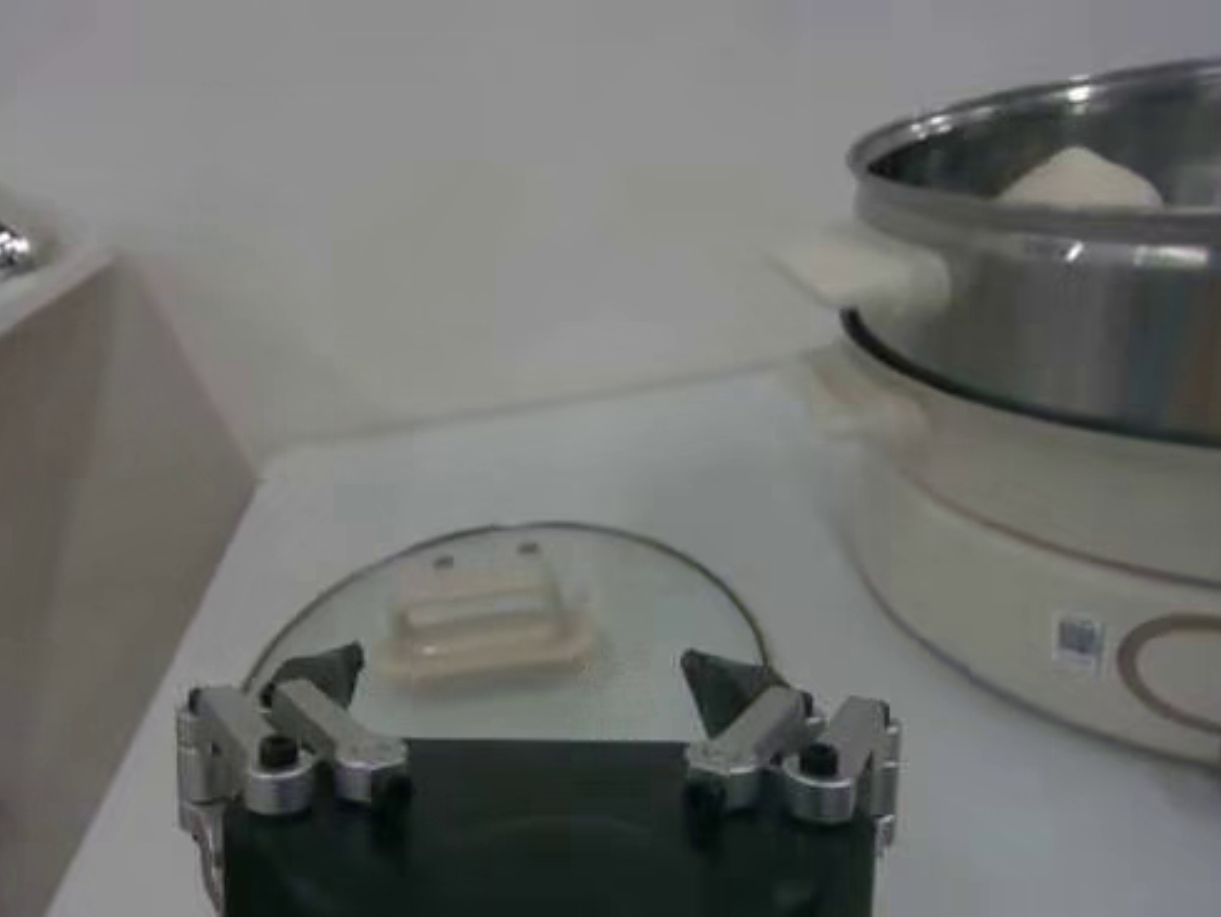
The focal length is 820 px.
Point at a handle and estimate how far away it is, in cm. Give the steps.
Location: (853, 265)
Opposite edges: (773, 258), (947, 274)
Span in the image = sqrt((947 - 773)**2 + (274 - 258)**2) = 175 px
True span ~ 7.0 cm
Distance from the camera = focal length * true span / span in the image = 820 * 7.0 / 175 = 32.8 cm
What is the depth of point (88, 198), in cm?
62.8
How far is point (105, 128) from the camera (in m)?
0.603
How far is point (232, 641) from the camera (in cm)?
49.8
